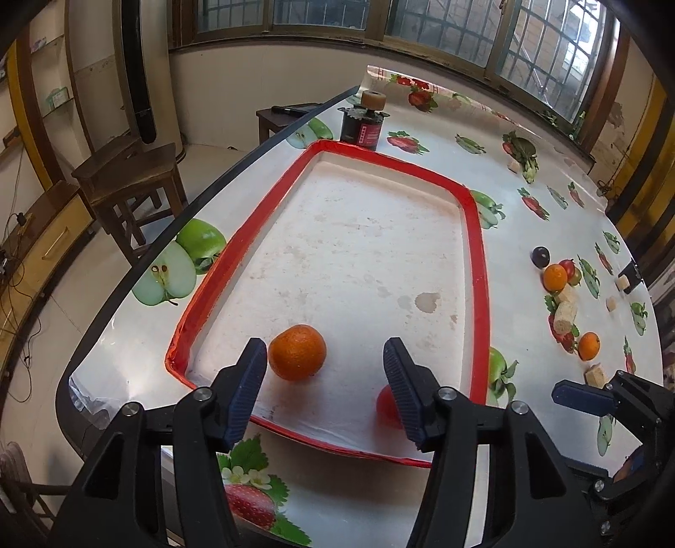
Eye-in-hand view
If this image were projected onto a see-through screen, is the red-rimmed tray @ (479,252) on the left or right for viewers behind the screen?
left
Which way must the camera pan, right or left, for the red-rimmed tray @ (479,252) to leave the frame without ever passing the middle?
left
